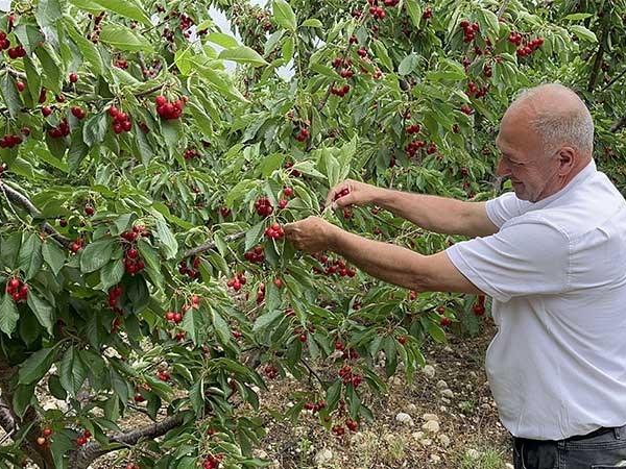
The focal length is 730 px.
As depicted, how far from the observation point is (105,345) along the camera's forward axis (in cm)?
228

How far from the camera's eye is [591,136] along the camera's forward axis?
2.20 m

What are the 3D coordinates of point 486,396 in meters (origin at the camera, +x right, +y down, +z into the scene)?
(1.26, 1.17, 5.23)

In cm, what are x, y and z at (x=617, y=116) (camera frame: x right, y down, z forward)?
(221, -86, 524)

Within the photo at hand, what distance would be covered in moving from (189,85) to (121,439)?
1.69 m

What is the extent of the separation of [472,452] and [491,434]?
0.39 metres

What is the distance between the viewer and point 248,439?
2.89 meters

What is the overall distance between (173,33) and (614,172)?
291 cm

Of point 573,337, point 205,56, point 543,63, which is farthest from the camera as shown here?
point 543,63

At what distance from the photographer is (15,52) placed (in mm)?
1584

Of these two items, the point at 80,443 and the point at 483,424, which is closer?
the point at 80,443

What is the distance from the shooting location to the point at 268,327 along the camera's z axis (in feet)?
8.95

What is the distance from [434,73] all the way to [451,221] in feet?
1.88

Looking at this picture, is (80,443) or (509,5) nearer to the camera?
(80,443)

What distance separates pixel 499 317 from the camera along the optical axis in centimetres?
235

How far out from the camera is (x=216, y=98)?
286cm

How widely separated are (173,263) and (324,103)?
101 centimetres

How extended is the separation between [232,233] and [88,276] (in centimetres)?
50

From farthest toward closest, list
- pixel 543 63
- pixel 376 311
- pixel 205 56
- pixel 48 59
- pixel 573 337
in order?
pixel 543 63
pixel 376 311
pixel 573 337
pixel 205 56
pixel 48 59

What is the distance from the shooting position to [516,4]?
3.02 m

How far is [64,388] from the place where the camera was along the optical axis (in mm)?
2163

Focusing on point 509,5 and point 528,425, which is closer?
point 528,425

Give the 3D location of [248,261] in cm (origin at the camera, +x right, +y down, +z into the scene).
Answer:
(-21, 9, 238)
